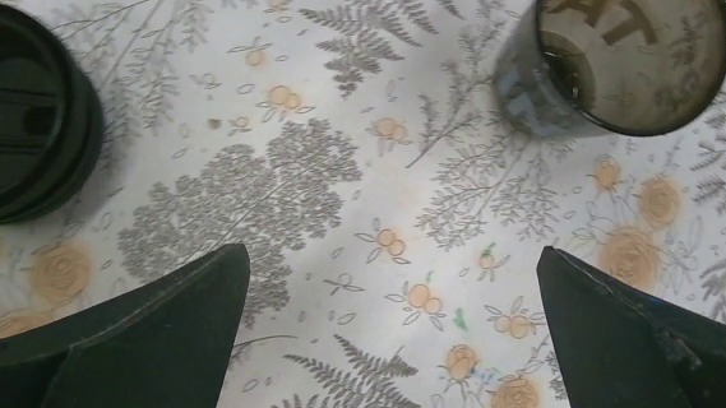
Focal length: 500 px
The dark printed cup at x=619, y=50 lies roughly 20cm from the fingertips.
